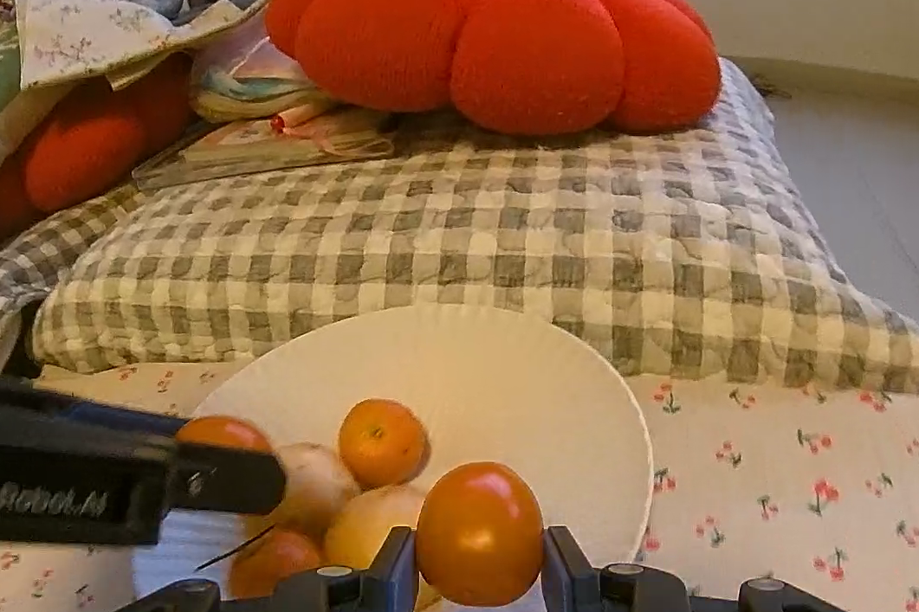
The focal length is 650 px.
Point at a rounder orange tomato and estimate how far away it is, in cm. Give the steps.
Position in the image: (481, 518)
Opposite edges: (479, 462), (479, 605)
Span in the image = 605 - 462 = 143 px
True span ≈ 3.1 cm
Distance from the camera = focal length × true span / span in the image = 650 × 3.1 / 143 = 14.1 cm
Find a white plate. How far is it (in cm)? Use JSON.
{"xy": [500, 386], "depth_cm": 28.8}
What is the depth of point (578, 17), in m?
0.36
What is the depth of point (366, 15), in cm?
36.6
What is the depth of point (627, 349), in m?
0.32
